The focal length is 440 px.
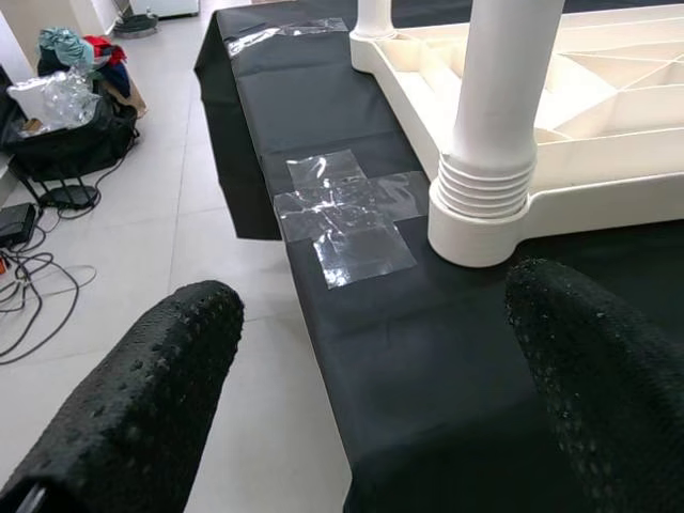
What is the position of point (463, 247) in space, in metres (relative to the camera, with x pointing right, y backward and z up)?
(0.068, -0.250, 0.005)

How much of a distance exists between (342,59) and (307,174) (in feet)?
0.843

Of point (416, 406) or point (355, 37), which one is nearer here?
point (416, 406)

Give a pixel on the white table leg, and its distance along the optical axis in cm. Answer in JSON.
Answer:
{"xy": [498, 118], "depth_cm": 20.9}

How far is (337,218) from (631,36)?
433 millimetres

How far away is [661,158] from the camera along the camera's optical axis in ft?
0.924

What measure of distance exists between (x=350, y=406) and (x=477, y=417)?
5.7 cm

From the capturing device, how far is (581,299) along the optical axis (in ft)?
0.254

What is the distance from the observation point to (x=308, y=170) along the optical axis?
1.146ft

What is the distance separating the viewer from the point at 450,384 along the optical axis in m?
0.198

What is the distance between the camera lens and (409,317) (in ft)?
0.750

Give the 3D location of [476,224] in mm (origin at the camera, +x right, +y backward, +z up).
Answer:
(72, -238, 17)

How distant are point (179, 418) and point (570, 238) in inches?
10.00

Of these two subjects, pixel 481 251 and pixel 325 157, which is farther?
pixel 325 157

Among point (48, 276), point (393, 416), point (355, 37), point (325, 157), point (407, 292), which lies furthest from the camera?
point (48, 276)

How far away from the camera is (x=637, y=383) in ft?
0.207

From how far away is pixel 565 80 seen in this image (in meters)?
0.410

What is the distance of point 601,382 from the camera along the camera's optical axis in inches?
2.77
